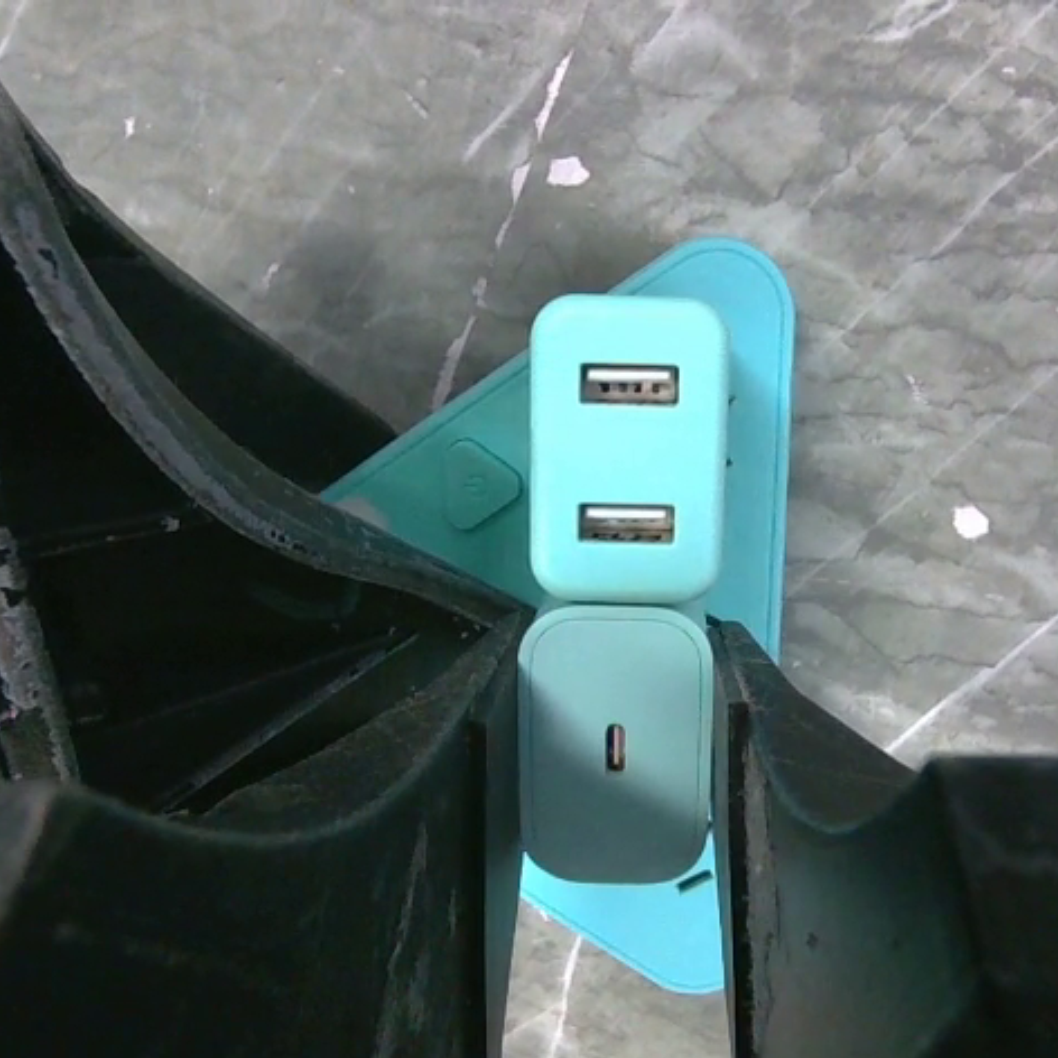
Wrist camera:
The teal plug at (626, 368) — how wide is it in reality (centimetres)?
Around 2.5cm.
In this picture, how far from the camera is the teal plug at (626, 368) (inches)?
Around 4.4in.
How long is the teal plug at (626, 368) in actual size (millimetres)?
Around 39mm.
